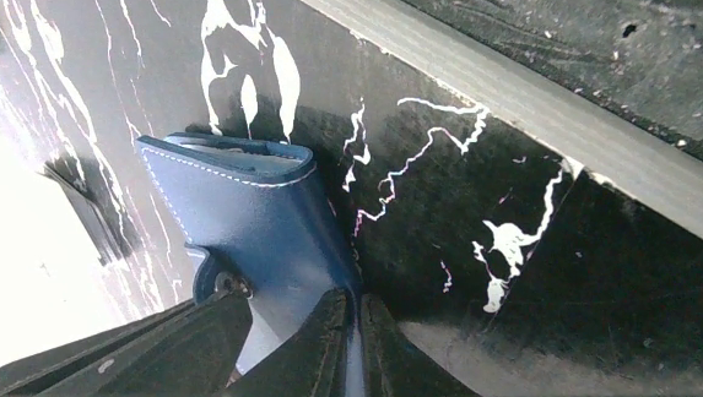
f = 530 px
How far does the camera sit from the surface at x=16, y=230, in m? 0.79 meters.
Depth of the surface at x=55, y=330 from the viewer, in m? 0.81 meters.
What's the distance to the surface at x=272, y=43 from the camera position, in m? 0.12 meters.
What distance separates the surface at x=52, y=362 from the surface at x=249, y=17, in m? 0.11 meters.
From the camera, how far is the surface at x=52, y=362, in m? 0.15 meters.
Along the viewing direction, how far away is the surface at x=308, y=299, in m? 0.15 meters.
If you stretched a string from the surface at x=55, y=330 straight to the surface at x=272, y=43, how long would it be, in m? 0.85 meters.
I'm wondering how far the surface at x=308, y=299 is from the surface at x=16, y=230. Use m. 0.80 meters.
